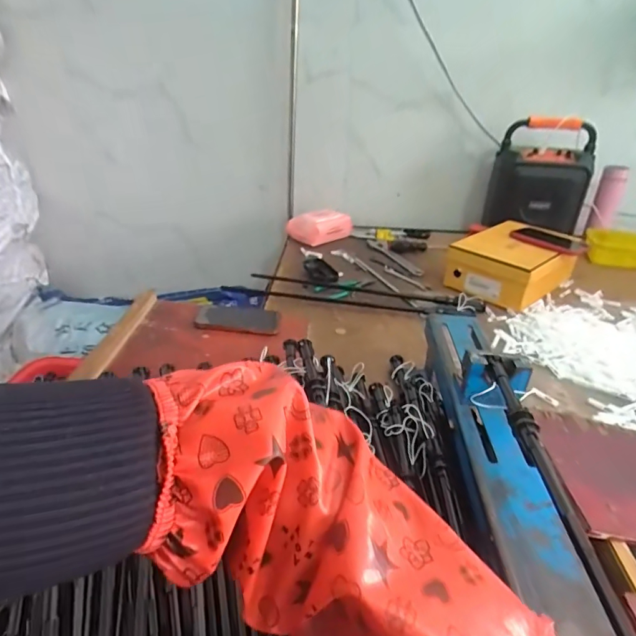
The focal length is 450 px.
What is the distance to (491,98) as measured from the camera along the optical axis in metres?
1.30

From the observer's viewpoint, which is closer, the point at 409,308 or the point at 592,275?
the point at 409,308

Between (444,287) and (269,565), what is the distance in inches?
35.03

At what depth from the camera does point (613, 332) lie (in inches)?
33.43

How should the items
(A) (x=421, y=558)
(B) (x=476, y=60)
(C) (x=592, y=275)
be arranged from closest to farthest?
(A) (x=421, y=558) → (C) (x=592, y=275) → (B) (x=476, y=60)

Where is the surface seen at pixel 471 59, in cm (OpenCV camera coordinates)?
(43.4, -73.3, 126.3)

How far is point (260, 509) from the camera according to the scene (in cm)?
20.5

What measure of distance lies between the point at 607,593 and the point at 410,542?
0.17 meters

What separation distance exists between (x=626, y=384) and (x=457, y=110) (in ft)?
3.11

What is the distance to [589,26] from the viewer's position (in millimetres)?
1172

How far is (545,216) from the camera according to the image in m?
1.23

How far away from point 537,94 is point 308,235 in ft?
2.54

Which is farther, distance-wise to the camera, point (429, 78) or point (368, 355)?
point (429, 78)

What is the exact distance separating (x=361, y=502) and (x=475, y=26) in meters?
1.39

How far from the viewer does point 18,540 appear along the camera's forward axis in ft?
0.54

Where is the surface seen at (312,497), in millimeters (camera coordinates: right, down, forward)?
(-3, 87, 214)

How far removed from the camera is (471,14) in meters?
1.19

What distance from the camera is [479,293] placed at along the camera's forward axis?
99.4cm

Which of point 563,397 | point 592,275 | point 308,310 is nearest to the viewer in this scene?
point 563,397

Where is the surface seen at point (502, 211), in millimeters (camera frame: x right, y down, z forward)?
(523, -301, 1261)

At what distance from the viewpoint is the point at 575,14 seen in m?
1.16

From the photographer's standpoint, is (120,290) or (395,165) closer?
(395,165)

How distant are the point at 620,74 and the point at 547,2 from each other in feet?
0.93
